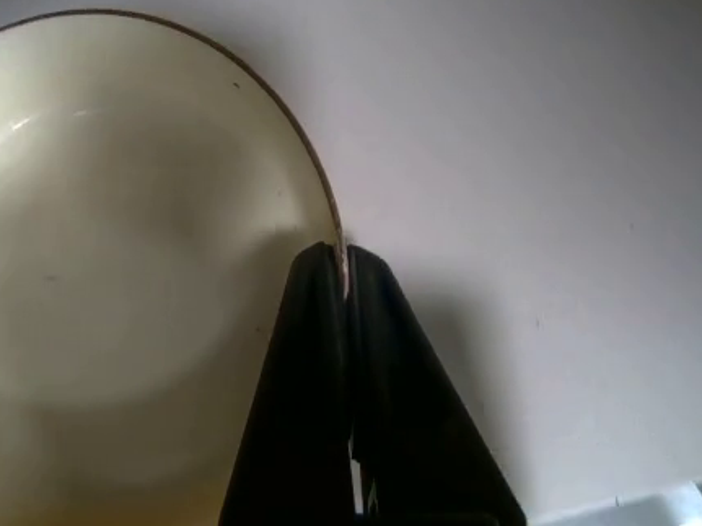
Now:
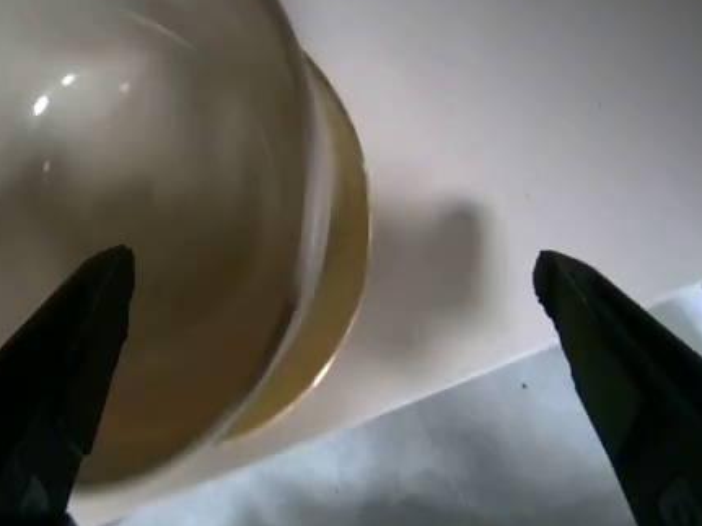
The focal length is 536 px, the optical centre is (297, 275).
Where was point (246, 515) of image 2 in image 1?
out of view
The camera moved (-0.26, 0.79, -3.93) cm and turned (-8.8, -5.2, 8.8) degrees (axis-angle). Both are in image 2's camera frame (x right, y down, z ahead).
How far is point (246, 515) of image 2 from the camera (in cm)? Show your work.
Match in image 1: out of view, so can't triangulate
Estimated depth ≈ 68.1 cm
